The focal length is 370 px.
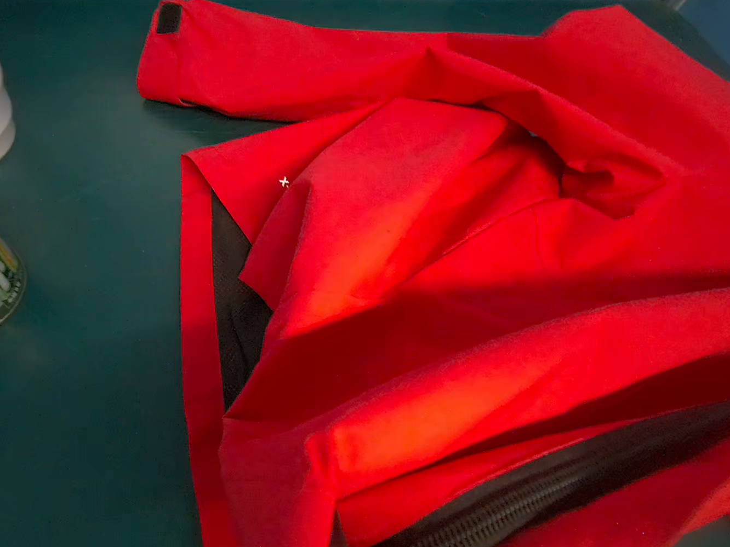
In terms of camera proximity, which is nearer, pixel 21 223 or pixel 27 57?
pixel 21 223

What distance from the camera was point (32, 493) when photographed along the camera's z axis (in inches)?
6.37

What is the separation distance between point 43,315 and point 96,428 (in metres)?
0.08

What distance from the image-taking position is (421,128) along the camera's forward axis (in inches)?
11.69

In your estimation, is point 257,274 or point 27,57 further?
point 27,57

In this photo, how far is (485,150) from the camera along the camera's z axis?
0.980ft

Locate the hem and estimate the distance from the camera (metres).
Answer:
[208,436], 0.195 metres

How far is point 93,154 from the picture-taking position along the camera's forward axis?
27.5cm

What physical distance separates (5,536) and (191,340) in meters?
0.13

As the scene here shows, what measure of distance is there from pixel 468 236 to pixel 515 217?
0.121ft

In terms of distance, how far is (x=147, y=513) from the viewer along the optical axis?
17.6 centimetres

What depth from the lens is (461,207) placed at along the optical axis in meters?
0.28

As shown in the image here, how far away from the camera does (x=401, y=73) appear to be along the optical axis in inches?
12.79

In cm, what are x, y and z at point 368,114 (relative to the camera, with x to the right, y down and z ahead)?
(-0.1, -12.0, 31.7)

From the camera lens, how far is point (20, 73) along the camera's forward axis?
29.2 centimetres

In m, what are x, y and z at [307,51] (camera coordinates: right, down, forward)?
(-0.056, -0.189, 0.353)

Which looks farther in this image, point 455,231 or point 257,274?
point 455,231

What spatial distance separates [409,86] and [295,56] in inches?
4.36
